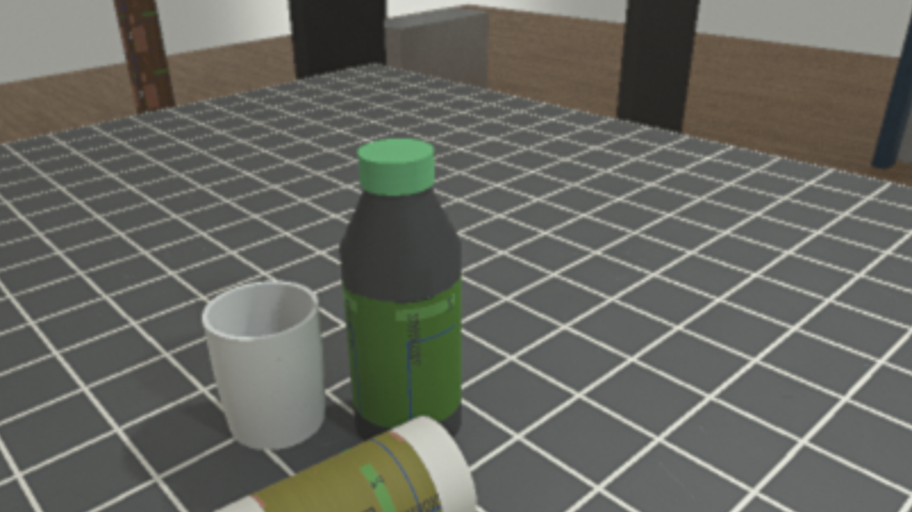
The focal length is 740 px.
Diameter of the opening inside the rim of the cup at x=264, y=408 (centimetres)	5
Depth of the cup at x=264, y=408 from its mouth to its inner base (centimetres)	6
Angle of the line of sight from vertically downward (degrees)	63
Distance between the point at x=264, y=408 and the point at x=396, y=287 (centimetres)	9
